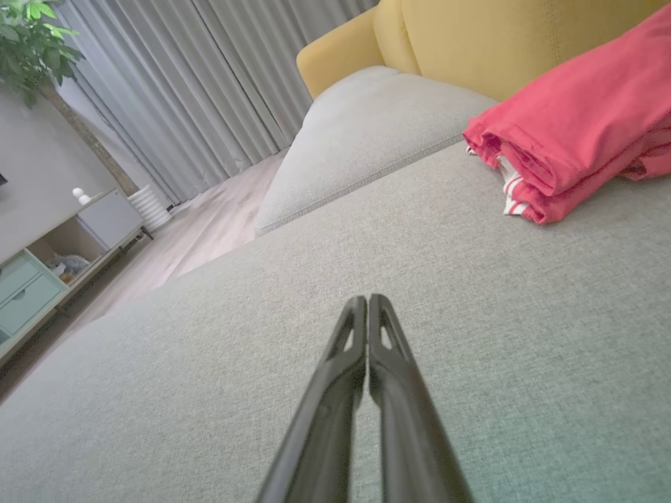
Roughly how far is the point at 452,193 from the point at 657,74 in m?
0.15

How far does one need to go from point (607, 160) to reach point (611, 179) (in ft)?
0.10

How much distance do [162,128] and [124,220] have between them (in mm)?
1326

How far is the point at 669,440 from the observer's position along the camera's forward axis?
0.348 ft

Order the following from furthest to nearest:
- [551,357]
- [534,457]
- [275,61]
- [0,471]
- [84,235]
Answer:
[275,61] → [84,235] → [0,471] → [551,357] → [534,457]

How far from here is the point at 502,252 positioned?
211 mm

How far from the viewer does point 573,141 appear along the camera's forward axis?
20.7 cm

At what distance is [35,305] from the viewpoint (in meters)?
1.96

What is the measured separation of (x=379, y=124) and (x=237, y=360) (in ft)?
2.10

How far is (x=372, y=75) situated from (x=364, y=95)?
2.275ft

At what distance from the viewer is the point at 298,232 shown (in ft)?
1.34

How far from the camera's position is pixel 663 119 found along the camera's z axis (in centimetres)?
18.3

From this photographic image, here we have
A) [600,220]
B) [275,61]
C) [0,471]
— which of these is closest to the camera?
[600,220]

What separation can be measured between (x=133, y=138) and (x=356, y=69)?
8.180 feet

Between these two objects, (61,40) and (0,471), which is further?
(61,40)

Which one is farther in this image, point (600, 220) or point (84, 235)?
point (84, 235)

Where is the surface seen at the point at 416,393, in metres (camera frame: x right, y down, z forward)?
(0.016, 0.029, 0.066)

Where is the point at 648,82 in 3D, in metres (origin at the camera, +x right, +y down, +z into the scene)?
(0.194, -0.106, 0.200)

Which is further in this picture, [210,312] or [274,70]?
[274,70]

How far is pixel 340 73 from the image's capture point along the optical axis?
8.665ft

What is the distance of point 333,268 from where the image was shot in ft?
0.95

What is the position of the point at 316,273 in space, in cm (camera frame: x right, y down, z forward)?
(-1.6, 1.9, 29.9)

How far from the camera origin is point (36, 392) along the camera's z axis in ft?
1.40
